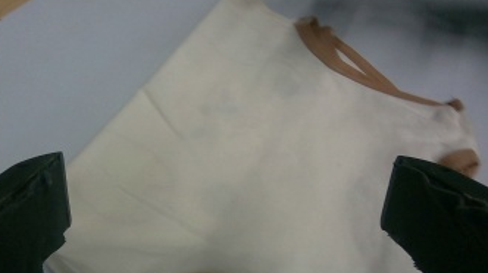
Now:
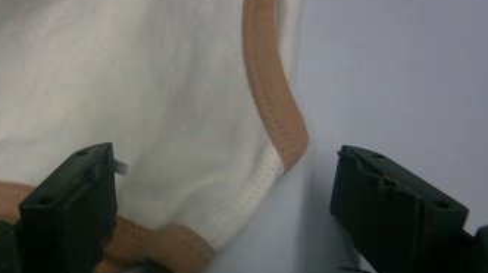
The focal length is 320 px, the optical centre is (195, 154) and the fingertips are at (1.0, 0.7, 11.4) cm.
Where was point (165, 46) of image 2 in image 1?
[363, 221]
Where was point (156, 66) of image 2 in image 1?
[357, 235]
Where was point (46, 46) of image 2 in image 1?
[277, 189]
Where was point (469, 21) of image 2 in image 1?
out of view
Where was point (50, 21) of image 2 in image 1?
[279, 170]
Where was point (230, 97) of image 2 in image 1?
out of view
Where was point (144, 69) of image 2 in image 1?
[349, 235]
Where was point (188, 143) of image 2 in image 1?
out of view
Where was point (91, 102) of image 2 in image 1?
[312, 246]
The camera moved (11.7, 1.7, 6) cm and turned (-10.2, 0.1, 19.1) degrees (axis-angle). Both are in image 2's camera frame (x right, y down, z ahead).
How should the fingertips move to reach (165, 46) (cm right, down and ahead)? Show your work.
Same point in image 1: (363, 221)
Lens distortion: small
Corrected for the turn = (363, 221) rotated by (10.2, -0.1, -19.1) degrees = (365, 106)
Disparity in x = 365 - 165 = 200 px
Pixels from centre = 365 - 195 = 170 px
Depth = (focal length · move right - pixels from centre · move ahead) / disparity = (320 · 11.7 - 170 · 6) / 200 = (3744 - 1020) / 200 = 2724 / 200 = 13.6 cm
Right of the camera = (x - centre x) · depth / focal length = (165 - 195) · 13.6 / 320 = -1.3 cm
Down from the camera = (y - centre y) · depth / focal length = (46 - 154) · 13.6 / 320 = -4.6 cm
From the fingertips = (right, down, depth) - fingertips = (-1.3, -4.6, 13.6) - (1.0, 0.7, 11.4) = (-2.3, -5.3, 2.2) cm
Between the fingers? no
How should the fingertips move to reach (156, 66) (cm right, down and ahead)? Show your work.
Same point in image 1: (357, 235)
Lens distortion: small
Corrected for the turn = (357, 235) rotated by (10.2, -0.1, -19.1) degrees = (362, 121)
Disparity in x = 362 - 156 = 206 px
Pixels from centre = 362 - 195 = 167 px
Depth = (focal length · move right - pixels from centre · move ahead) / disparity = (320 · 11.7 - 167 · 6) / 206 = (3744 - 1002) / 206 = 2742 / 206 = 13.3 cm
Right of the camera = (x - centre x) · depth / focal length = (156 - 195) · 13.3 / 320 = -1.6 cm
Down from the camera = (y - centre y) · depth / focal length = (66 - 154) · 13.3 / 320 = -3.7 cm
From the fingertips = (right, down, depth) - fingertips = (-1.6, -3.7, 13.3) - (1.0, 0.7, 11.4) = (-2.6, -4.4, 1.9) cm
Between the fingers? no
